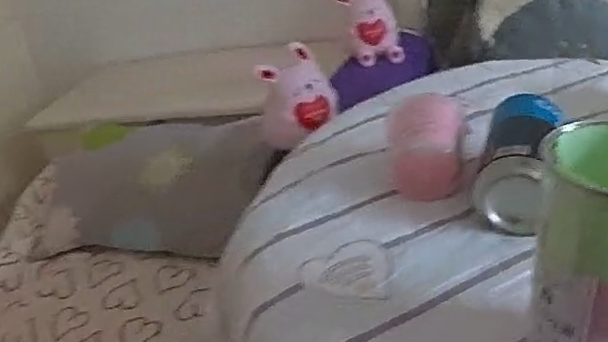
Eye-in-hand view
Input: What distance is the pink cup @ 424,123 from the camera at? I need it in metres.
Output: around 0.454 metres
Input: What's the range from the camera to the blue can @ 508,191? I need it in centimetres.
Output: around 39.9 centimetres
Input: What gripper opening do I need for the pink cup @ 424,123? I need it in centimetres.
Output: around 5.4 centimetres
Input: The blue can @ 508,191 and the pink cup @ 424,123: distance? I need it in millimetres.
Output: around 93 millimetres
